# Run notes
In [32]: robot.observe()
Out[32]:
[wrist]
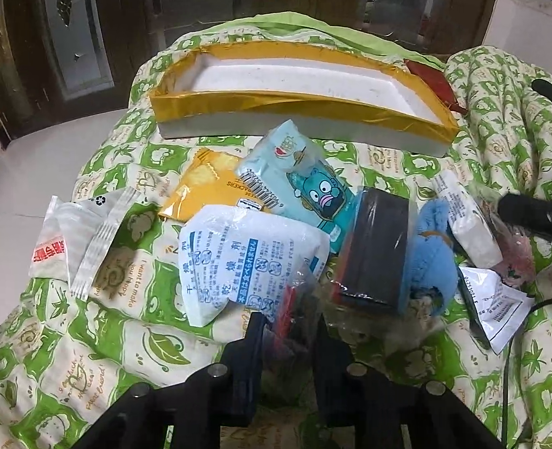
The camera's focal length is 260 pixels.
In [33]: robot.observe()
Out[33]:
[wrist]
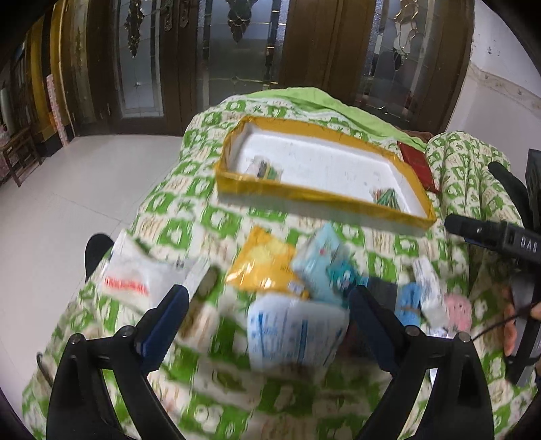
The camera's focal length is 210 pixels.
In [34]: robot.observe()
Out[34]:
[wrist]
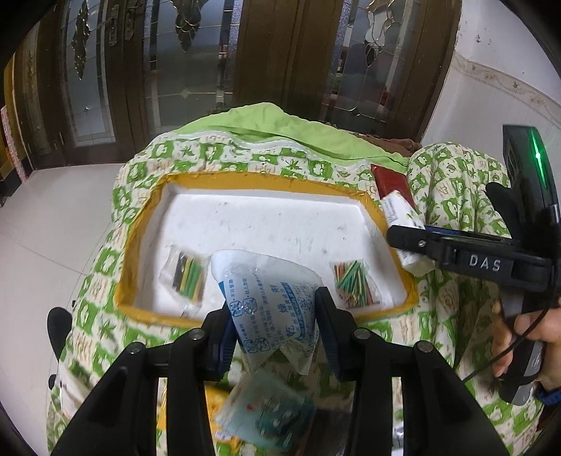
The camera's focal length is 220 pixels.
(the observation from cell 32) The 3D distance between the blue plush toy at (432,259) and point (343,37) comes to 47.4 cm.
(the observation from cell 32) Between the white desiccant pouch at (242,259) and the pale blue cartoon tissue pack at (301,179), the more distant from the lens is the pale blue cartoon tissue pack.
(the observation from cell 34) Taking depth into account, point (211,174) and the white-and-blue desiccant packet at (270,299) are 21.2 cm apart.
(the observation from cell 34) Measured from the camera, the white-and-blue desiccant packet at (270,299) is 9.6 cm away.
